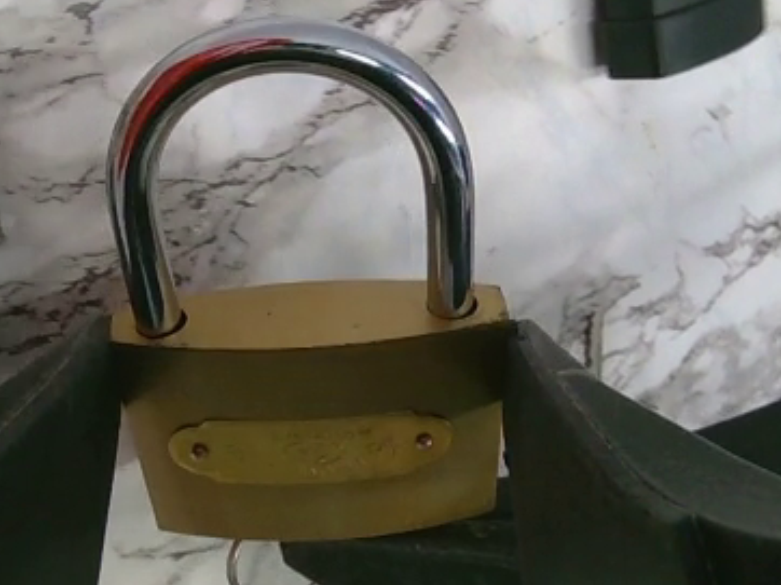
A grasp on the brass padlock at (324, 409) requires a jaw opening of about 2.2 inches.
